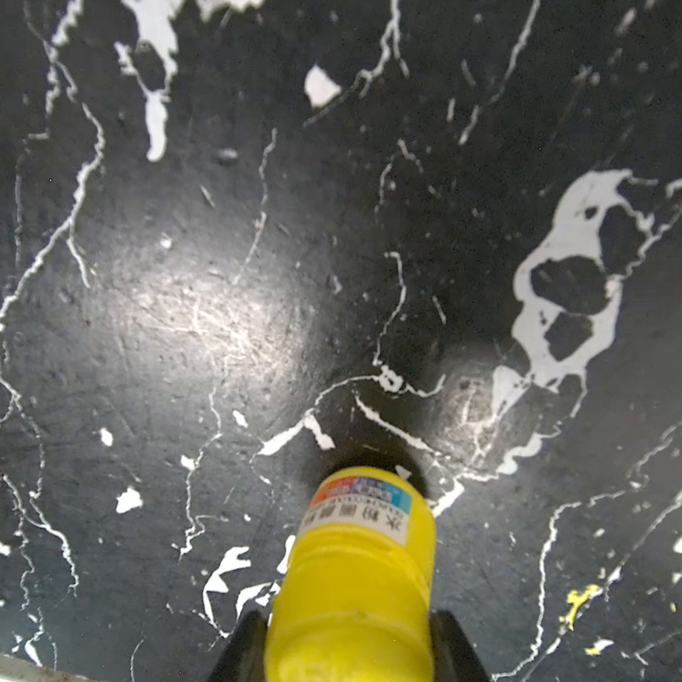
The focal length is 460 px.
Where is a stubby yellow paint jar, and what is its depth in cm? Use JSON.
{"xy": [349, 648], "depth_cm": 7.9}
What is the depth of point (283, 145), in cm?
8.8
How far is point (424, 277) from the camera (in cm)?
9.7
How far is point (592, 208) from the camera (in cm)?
8.9
